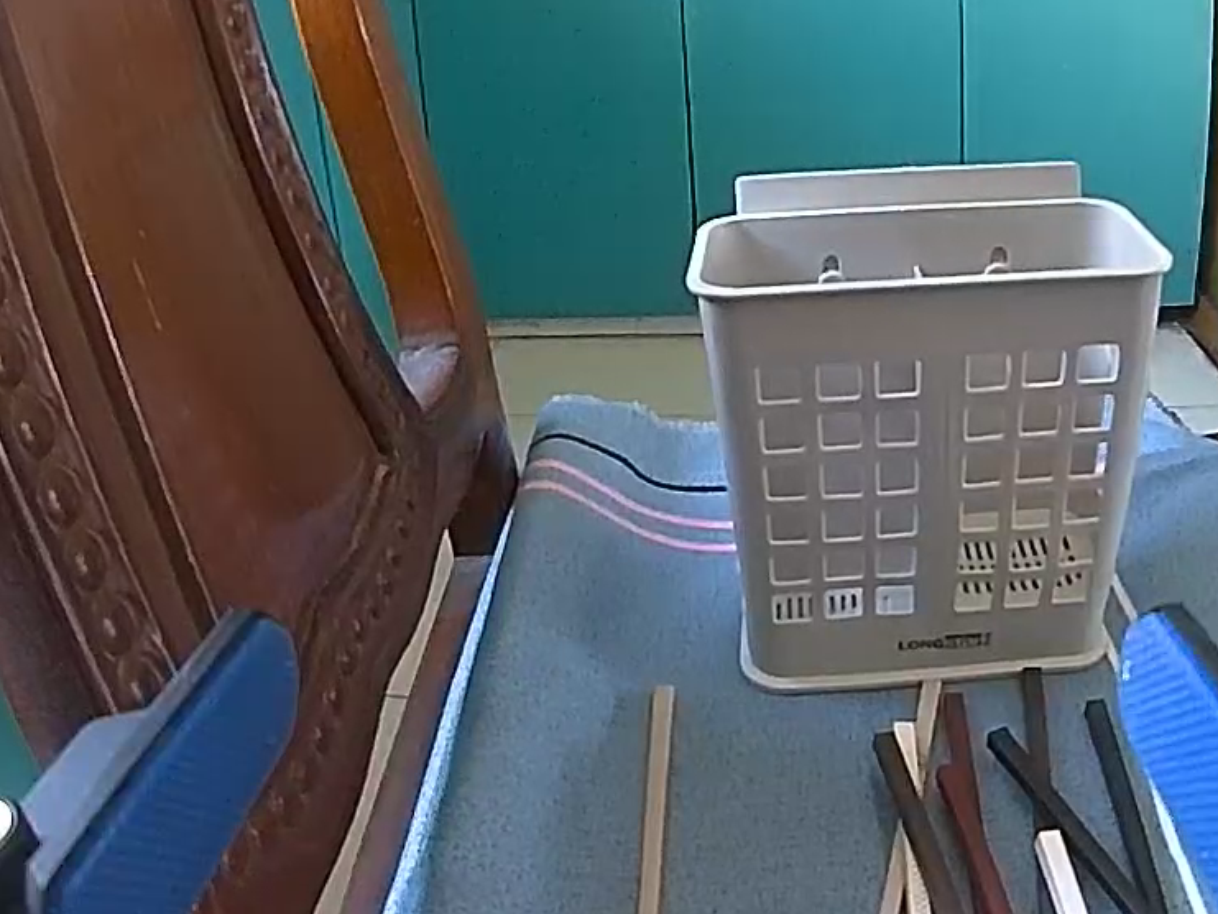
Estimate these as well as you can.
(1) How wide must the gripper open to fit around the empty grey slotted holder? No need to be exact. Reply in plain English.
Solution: roughly 134 millimetres
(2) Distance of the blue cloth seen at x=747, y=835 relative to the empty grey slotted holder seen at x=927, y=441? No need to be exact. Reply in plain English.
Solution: Looks like 136 millimetres.
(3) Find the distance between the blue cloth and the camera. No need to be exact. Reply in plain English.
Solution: The blue cloth sits about 288 millimetres away.
